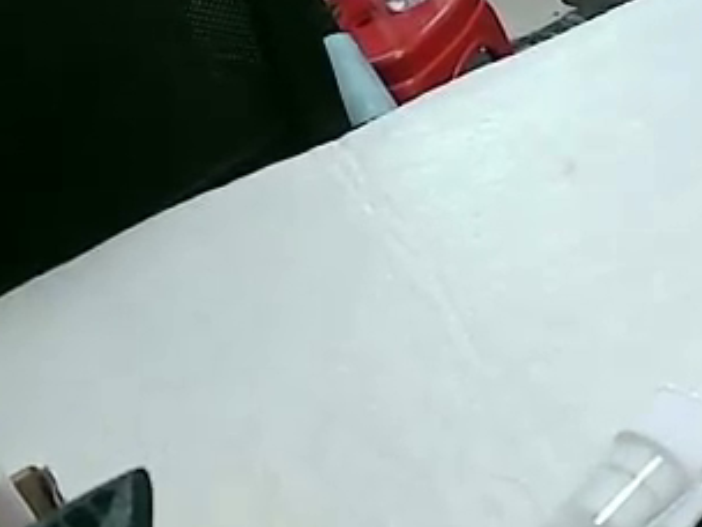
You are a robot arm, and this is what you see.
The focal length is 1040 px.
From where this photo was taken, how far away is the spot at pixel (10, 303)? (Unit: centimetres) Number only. 49.0
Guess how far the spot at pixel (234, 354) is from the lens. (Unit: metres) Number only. 0.393
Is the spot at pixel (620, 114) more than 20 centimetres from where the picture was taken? Yes
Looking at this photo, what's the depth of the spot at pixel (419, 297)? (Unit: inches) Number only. 15.1
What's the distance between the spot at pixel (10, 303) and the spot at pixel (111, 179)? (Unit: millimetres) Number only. 210
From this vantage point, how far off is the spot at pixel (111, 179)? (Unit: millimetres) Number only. 685
